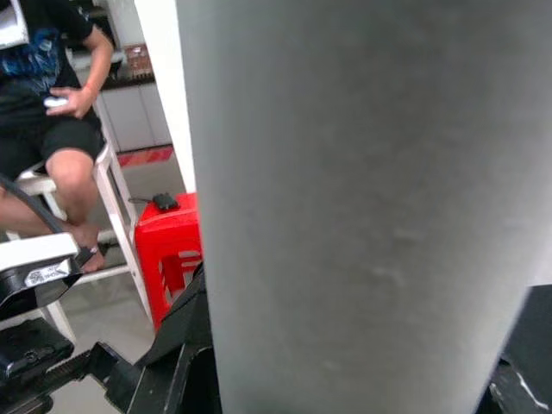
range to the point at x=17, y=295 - 0.159 meters
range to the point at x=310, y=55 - 0.040 meters
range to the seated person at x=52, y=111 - 0.958 meters
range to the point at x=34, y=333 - 0.181 meters
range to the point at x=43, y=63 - 0.939 meters
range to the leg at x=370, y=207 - 0.044 meters
